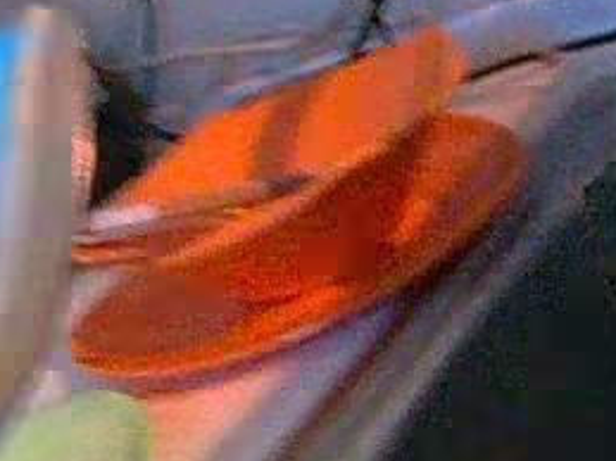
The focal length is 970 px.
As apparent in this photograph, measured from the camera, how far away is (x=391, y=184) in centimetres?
37.7

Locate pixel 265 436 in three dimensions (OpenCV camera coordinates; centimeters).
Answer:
(-1.6, 7.0, 33.8)

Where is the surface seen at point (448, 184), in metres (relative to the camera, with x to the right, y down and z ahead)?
(0.059, -0.020, 0.414)

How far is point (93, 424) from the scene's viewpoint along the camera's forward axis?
1.202 feet

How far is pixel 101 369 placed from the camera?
0.420 meters

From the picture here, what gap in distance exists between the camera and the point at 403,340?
348 mm

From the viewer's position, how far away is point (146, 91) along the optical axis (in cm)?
75.7

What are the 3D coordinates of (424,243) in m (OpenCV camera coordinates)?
(0.045, 0.004, 0.383)

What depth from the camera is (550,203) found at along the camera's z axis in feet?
1.289

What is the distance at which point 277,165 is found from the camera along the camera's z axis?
492mm

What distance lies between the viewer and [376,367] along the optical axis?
0.343m

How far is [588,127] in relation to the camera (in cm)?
43.0
